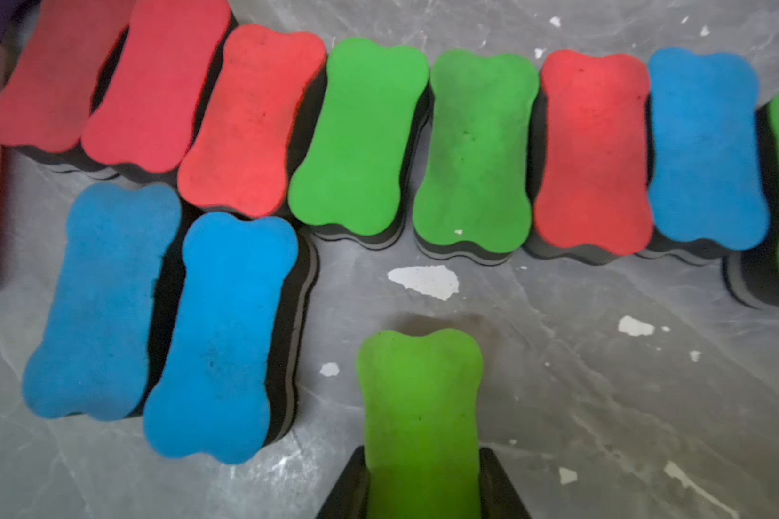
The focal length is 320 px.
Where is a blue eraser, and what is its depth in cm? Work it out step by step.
Position in the image: (705, 192)
Endpoints: (708, 55), (709, 239)
Size in the image = √((709 − 708)² + (239 − 55)²) = 184 px
Real size ≈ 6.6 cm
Depth = focal length × real size / size in the image = 320 × 6.6 / 184 = 11.5 cm
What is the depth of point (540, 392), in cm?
11.2
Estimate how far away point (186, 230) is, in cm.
10.7
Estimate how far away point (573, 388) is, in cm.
11.2
